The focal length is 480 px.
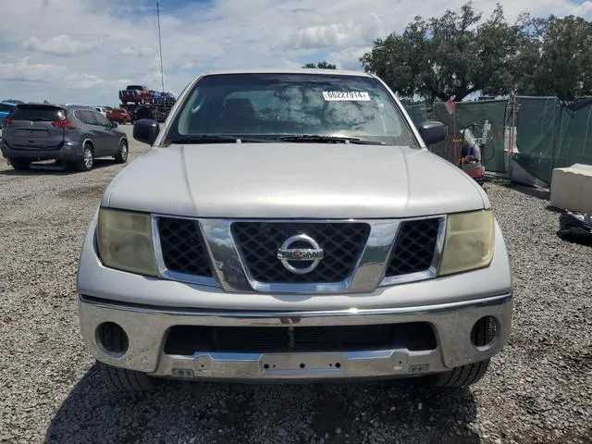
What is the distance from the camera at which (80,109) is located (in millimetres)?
13156

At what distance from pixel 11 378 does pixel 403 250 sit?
241cm

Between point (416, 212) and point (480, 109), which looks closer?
point (416, 212)

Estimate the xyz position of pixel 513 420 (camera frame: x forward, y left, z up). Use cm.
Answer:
(248, -112, -102)

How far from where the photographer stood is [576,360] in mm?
3045

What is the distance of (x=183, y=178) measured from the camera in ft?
7.44

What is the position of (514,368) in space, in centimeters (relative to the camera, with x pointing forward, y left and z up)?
(294, -133, -89)

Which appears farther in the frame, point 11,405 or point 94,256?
point 11,405

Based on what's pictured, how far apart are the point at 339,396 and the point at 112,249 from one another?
1.44 m

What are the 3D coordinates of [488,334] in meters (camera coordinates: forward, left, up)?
(2.16, -0.86, -0.50)

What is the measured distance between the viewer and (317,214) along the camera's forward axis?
77.5 inches

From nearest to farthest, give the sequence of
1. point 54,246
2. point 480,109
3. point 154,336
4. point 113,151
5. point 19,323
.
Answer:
1. point 154,336
2. point 19,323
3. point 54,246
4. point 480,109
5. point 113,151

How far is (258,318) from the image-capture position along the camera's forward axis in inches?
75.8

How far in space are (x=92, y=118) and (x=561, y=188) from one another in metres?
11.9

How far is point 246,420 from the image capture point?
2.46 m

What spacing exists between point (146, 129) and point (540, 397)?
3.09m

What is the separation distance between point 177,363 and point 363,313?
0.79 meters

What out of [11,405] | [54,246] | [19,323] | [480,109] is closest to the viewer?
[11,405]

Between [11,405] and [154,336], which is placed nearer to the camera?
[154,336]

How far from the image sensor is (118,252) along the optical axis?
207 centimetres

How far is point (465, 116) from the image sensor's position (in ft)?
39.3

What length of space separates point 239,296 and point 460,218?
1.02 meters

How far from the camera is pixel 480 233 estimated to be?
2164 mm
